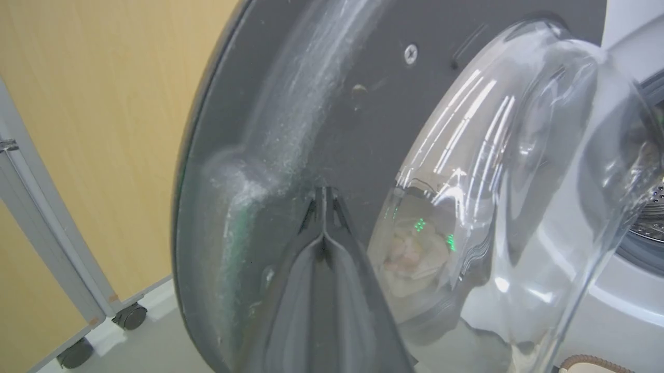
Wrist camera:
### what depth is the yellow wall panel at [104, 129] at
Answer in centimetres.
48.0 centimetres.

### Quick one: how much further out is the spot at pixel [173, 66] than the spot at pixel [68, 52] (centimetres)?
10.3 centimetres.

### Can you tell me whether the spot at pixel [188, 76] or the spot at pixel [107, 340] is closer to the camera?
The spot at pixel [188, 76].

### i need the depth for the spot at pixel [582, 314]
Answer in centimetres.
42.2 centimetres.

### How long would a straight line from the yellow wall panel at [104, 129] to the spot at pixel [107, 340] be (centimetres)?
55.1 centimetres.

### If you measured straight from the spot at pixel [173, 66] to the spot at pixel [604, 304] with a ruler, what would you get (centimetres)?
91.0 centimetres.

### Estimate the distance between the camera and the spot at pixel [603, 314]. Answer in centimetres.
39.9 centimetres.

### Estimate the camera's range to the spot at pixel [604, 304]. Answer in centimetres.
39.4 centimetres.

